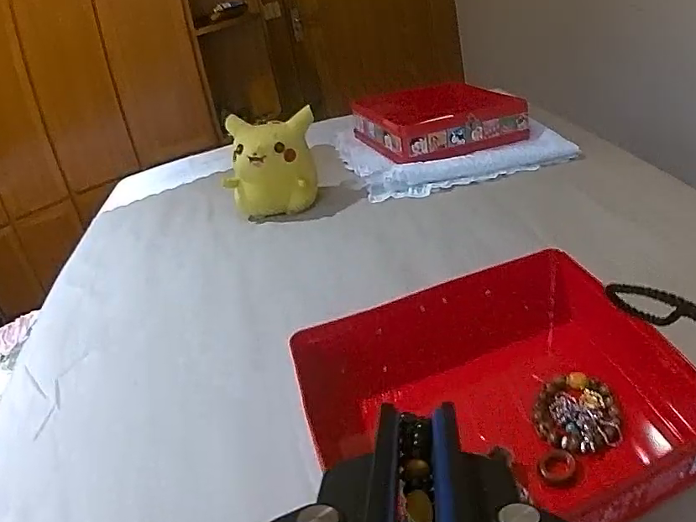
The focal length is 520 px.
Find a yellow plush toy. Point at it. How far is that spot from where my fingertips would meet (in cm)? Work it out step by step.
Where the fingertips would meet: at (414, 419), depth ≈ 13.1 cm
Yellow plush toy: at (272, 177), depth ≈ 69.0 cm
Ahead = object depth - fingertip depth = 69.0 - 13.1 = 55.9 cm
Right of the fingertips ≈ -19.9 cm
Down from the fingertips ≈ -18.5 cm
Total distance = sqrt(ahead^2 + right^2 + down^2) = sqrt(55.9^2 + (-19.9)^2 + (-18.5)^2) = 62.2 cm
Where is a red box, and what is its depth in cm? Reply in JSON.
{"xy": [436, 121], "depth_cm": 76.8}
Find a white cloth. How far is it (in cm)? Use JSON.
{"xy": [151, 412], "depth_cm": 43.5}
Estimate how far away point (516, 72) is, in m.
2.141
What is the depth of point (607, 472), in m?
0.330
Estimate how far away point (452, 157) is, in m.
0.801
